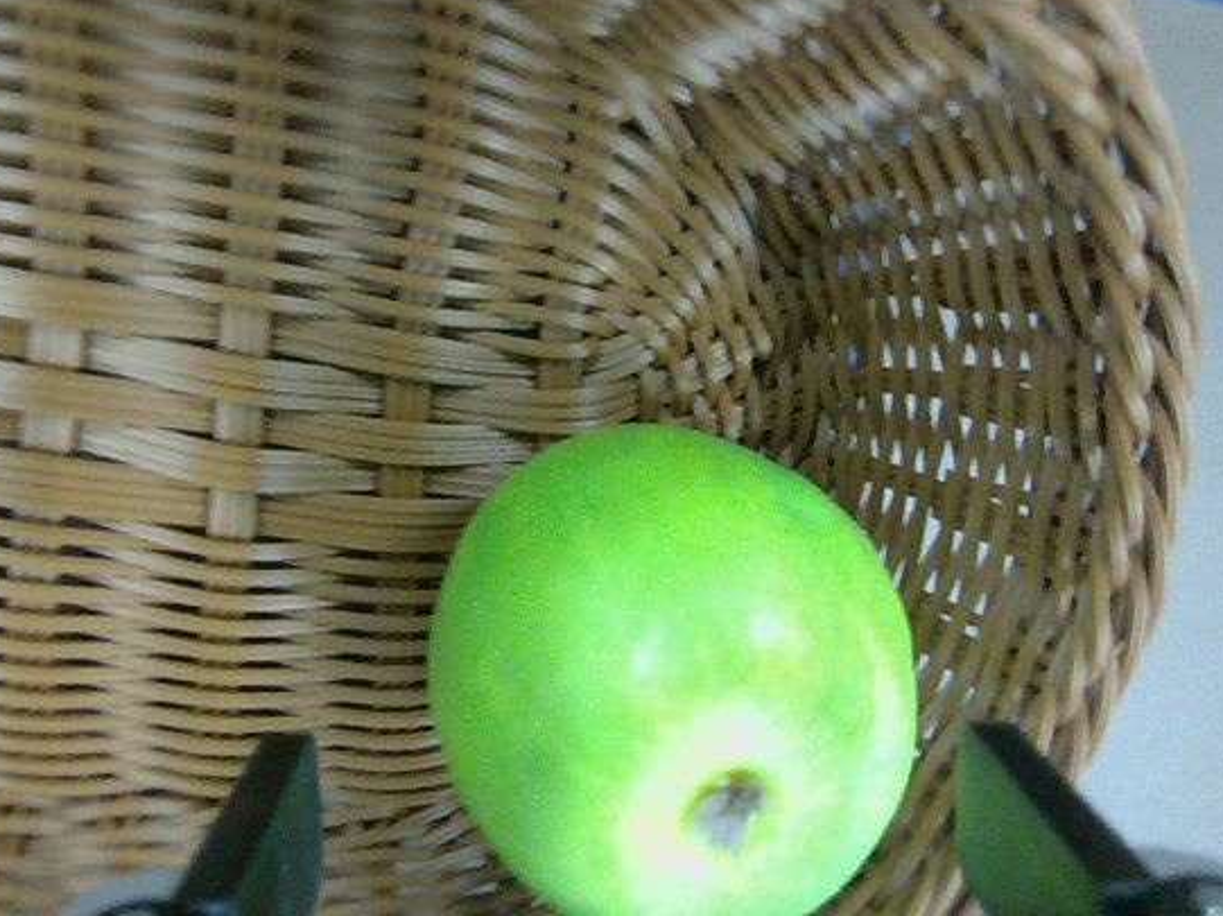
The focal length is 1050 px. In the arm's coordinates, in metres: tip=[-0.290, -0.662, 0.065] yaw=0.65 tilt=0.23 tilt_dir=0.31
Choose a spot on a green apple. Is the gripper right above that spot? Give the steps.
Green apple: pixel (672, 666)
Where the gripper would land: (631, 751)
Offset right in the image ≈ 0.006 m
Offset up in the image ≈ 0.016 m
Image right, in the arm's axes = (cos(yaw), sin(yaw)) = (cos(0.65), sin(0.65)) = (0.796, 0.605)
Image up, in the arm's axes = (-sin(yaw), cos(yaw)) = (-0.605, 0.796)
Move = offset right × image right + offset up × image up = 0.006 × (0.796, 0.605) + 0.016 × (-0.605, 0.796) = (-0.005, 0.016) m
New position = tip + move = (-0.290, -0.662) + (-0.005, 0.016) = (-0.295, -0.646) m
Length of the move = √((-0.005)² + 0.016²) = 0.017 m
Lined up (within 0.02 m)? 0.017 < 0.02, so yes
